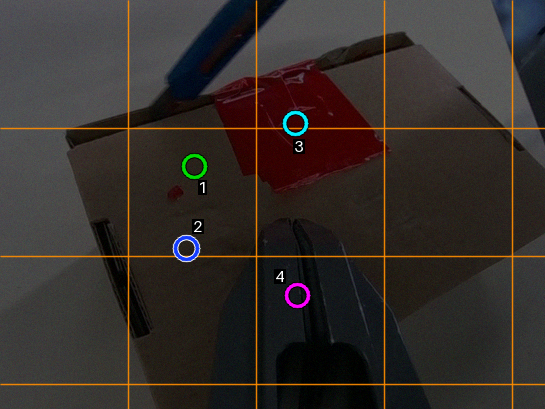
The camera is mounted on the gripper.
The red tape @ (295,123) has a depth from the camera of 128 millimeters.
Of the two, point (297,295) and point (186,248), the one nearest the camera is point (297,295).
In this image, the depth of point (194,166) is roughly 114 millimeters.
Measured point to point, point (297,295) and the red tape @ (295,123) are 78 millimeters apart.
